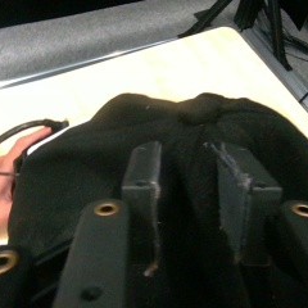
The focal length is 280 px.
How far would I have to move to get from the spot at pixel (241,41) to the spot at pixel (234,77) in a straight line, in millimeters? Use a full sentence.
As the crow flies, the spot at pixel (241,41) to the spot at pixel (234,77) is 102 mm.
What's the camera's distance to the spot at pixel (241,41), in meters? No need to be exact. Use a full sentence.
The z-distance from the camera to the spot at pixel (241,41) is 0.55 m.
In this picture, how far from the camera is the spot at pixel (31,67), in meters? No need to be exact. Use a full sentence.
In camera coordinates, the spot at pixel (31,67) has a depth of 1.22 m.
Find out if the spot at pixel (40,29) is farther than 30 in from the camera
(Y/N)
Y
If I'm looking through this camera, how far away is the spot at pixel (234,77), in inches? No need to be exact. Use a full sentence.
Seen from the camera, the spot at pixel (234,77) lies at a depth of 20 in.
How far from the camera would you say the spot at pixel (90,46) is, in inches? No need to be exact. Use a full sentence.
The z-distance from the camera to the spot at pixel (90,46) is 51 in.
